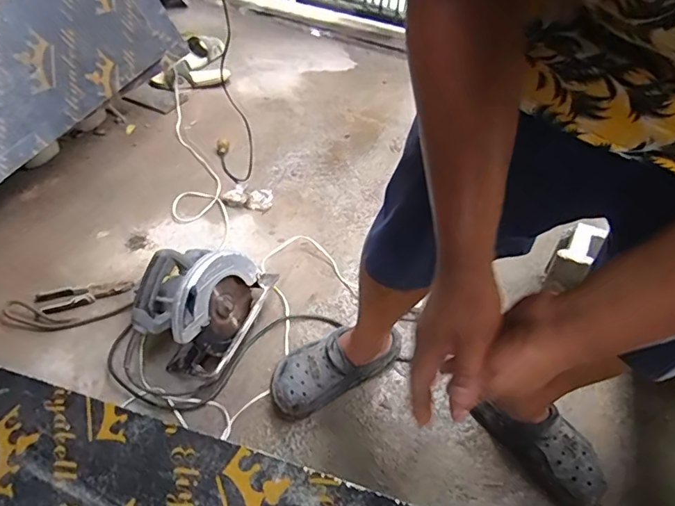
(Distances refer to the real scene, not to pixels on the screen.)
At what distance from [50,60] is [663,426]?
162.4 centimetres

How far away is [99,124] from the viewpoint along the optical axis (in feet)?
4.964

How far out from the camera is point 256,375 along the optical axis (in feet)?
3.246

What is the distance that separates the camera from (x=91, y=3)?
1294 millimetres

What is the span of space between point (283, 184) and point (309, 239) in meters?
0.235

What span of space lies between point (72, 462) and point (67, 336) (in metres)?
0.345

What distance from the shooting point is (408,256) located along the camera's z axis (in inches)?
24.86

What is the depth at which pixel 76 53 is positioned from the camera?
1252 millimetres

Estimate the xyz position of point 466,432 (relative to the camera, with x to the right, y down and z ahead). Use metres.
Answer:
(0.247, 0.346, 0.932)

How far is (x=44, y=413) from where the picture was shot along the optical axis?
2.684ft

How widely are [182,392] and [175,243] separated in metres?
0.415

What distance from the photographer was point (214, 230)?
1.244 meters

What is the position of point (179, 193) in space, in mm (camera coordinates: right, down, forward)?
(-449, -168, 1340)

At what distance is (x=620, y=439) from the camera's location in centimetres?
95.1

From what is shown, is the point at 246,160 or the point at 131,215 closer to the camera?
the point at 131,215

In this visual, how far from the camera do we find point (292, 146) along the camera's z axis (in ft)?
4.968

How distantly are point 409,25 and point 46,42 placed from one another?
1.195 meters

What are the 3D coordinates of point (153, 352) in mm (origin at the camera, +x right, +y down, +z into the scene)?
(-389, 211, 1001)

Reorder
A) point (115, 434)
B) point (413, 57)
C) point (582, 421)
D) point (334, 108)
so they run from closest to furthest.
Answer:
point (413, 57) < point (115, 434) < point (582, 421) < point (334, 108)

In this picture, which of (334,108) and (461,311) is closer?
(461,311)

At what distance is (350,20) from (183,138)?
1.093 m

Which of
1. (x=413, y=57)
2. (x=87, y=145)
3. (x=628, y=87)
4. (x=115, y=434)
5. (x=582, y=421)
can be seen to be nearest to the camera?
(x=413, y=57)

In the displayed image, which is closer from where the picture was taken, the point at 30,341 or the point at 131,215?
the point at 30,341
